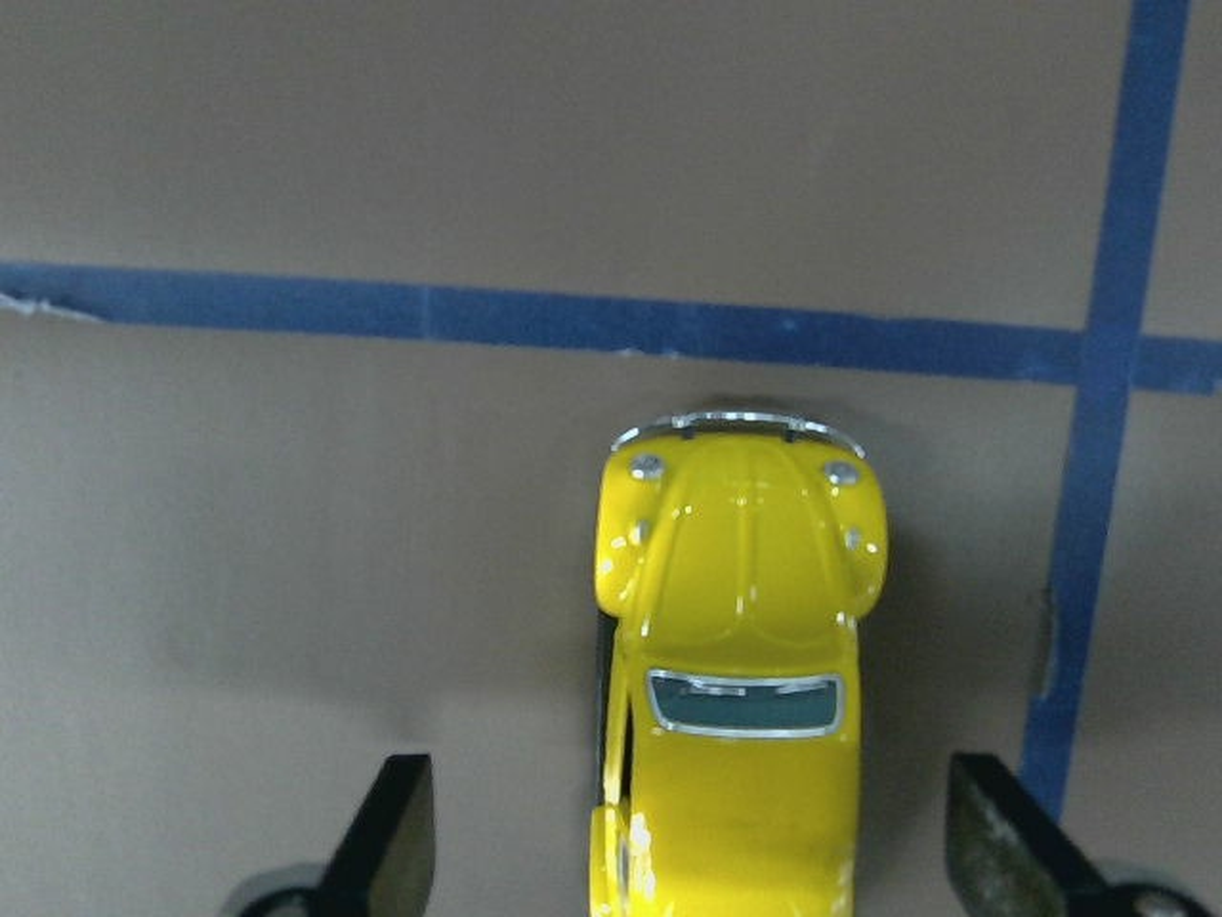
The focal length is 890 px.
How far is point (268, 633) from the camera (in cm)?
16.7
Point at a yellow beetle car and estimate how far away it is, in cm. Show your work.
Pixel: (736, 669)
Opposite edges: (604, 663), (860, 668)
Apparent size = sqrt((860 - 604)**2 + (668 - 663)**2) = 256 px
Actual size ~ 4.2 cm
Distance = focal length * actual size / apparent size = 890 * 4.2 / 256 = 14.6 cm
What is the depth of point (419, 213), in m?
0.15
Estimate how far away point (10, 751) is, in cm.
17.0
